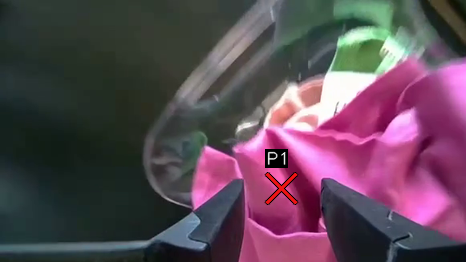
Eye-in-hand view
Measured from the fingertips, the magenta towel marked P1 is 3 centimetres away.
